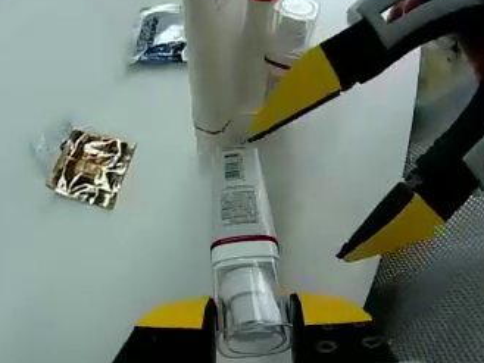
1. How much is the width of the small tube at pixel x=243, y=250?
I'd put it at 2.6 centimeters.
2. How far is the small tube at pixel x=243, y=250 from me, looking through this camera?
Close to 11.7 centimeters.
